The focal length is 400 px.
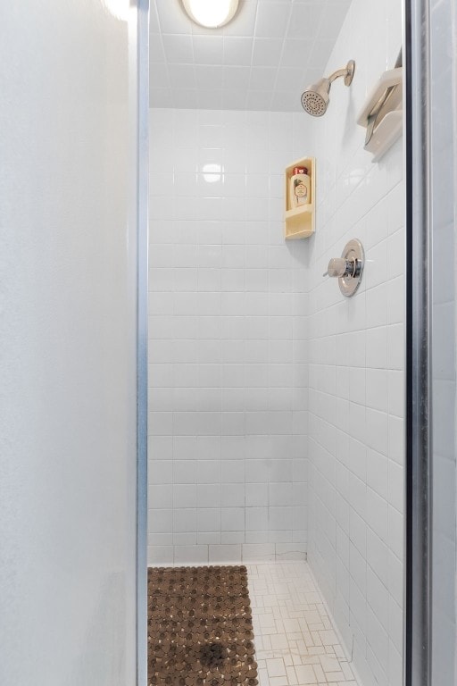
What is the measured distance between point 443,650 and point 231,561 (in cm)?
163

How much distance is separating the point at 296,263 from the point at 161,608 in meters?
1.65

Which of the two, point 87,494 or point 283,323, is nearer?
point 87,494

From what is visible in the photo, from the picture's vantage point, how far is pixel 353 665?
4.30 feet

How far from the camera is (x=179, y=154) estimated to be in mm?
2006

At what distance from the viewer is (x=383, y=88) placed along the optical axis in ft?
3.32

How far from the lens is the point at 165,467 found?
6.52 ft

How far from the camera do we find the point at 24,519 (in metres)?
0.29

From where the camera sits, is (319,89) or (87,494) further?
(319,89)

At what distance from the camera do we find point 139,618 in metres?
0.70

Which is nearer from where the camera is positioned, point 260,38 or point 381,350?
point 381,350

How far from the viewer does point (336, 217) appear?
1559 mm

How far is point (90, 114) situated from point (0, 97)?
0.23 meters

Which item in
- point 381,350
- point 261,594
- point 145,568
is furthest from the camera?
point 261,594

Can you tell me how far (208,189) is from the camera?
2.02m

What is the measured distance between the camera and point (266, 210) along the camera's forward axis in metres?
2.03

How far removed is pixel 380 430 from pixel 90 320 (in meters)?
0.95

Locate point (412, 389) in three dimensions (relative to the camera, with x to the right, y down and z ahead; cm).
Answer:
(26, 7, 56)

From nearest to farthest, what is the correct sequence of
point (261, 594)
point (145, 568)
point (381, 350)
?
1. point (145, 568)
2. point (381, 350)
3. point (261, 594)

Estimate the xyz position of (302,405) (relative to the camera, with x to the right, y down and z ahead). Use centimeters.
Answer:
(37, 32, 202)

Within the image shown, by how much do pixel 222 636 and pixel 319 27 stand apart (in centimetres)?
225

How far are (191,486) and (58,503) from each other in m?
1.73

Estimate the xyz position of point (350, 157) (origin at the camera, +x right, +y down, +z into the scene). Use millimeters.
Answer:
(431, -655, 1405)
